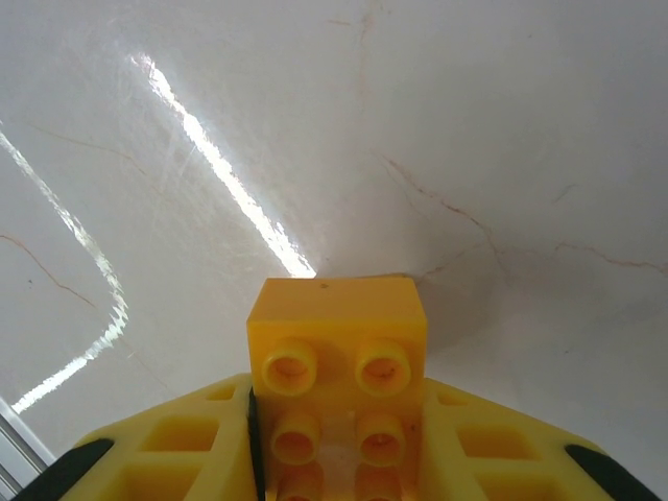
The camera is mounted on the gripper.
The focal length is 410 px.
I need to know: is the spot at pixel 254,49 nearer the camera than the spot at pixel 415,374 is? No
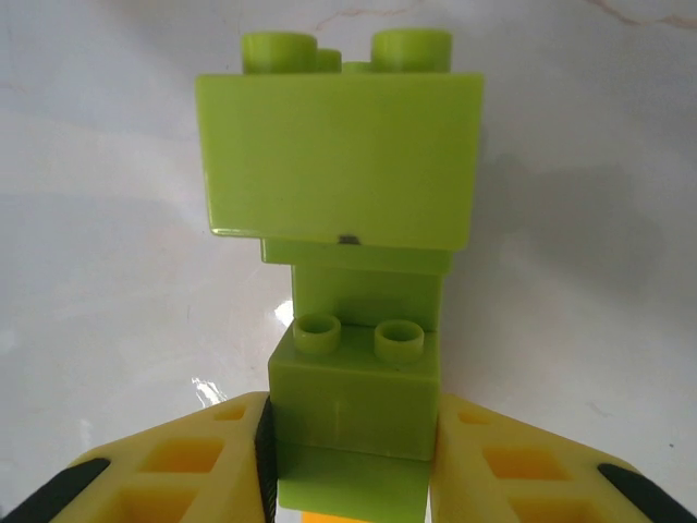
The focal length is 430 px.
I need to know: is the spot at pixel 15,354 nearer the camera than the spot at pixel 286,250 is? No
